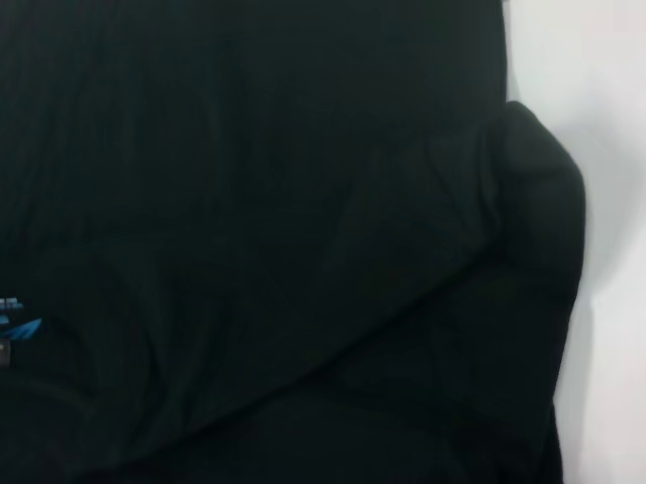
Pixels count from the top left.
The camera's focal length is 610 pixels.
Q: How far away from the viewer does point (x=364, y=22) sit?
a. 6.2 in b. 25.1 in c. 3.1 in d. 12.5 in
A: d
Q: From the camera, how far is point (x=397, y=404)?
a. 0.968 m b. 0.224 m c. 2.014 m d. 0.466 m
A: b
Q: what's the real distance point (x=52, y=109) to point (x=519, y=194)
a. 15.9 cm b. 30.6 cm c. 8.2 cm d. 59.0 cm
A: b
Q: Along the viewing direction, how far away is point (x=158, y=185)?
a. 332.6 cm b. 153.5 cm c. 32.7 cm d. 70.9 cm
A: c
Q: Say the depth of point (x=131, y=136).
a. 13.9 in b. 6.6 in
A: a
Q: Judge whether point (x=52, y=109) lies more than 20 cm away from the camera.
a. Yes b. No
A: a
